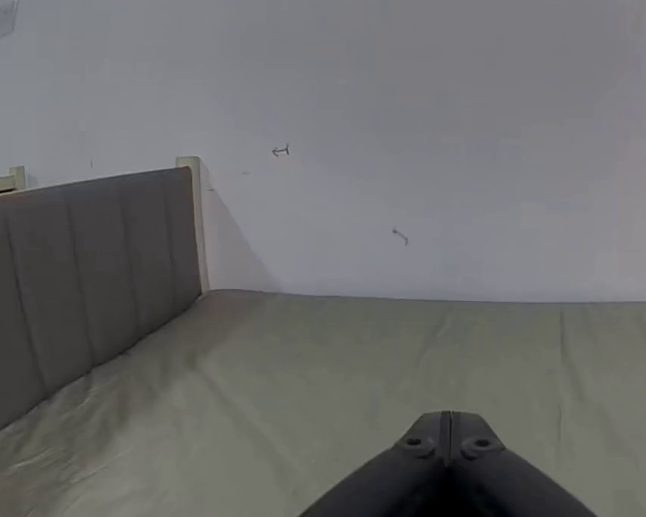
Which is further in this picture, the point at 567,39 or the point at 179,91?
the point at 179,91

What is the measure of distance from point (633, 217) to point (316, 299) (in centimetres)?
90.7

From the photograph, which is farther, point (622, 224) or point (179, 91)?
point (179, 91)

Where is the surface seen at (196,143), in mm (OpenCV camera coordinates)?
(-385, -325, 1226)

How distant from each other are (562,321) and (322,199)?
69.8cm

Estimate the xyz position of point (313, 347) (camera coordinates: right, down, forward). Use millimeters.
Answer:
(-25, 184, 891)

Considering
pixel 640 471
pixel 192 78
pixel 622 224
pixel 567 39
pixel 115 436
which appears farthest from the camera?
pixel 192 78

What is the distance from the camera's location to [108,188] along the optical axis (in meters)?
0.881

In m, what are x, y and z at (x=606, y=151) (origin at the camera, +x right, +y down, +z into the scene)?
(0.727, -0.279, 0.919)

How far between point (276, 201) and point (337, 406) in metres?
0.673

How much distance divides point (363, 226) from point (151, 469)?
80.4 centimetres

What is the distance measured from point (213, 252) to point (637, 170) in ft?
4.059

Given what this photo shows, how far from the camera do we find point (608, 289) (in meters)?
1.005

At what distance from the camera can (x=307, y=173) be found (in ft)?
3.798

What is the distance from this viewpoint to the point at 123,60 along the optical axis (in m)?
1.233

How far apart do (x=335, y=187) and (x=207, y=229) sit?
1.364ft

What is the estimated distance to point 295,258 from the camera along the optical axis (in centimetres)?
122.9

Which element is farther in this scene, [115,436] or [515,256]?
[515,256]

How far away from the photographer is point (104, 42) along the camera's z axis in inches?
48.79

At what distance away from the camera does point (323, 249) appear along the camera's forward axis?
1.198 meters

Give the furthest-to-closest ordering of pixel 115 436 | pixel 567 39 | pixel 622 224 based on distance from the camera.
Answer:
1. pixel 622 224
2. pixel 567 39
3. pixel 115 436

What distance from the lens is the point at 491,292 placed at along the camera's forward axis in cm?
110.0

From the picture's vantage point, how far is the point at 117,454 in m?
0.564
